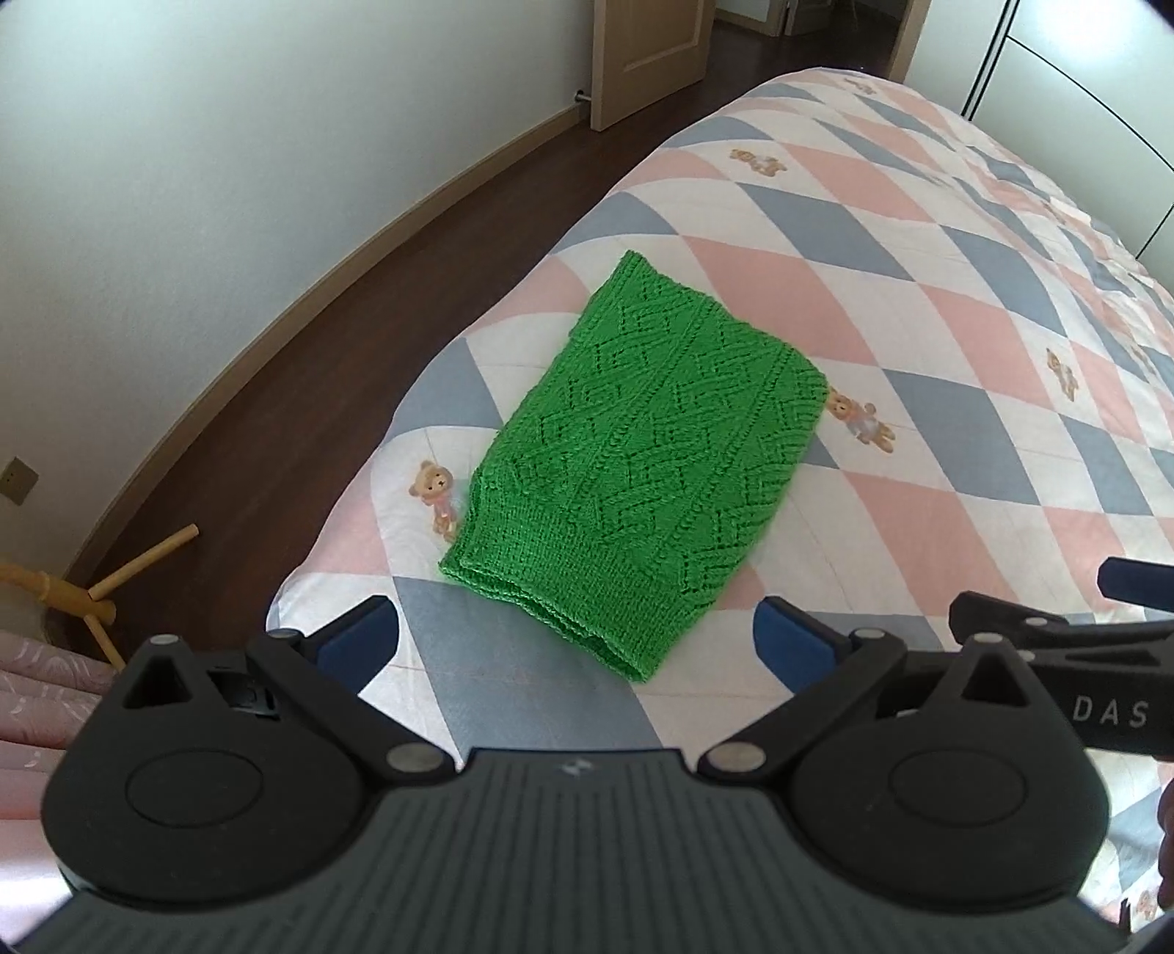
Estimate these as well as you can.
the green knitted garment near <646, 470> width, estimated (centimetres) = 18.4
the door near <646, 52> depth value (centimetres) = 145.2
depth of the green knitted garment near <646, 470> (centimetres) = 34.4
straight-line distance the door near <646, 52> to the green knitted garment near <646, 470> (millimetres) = 1803
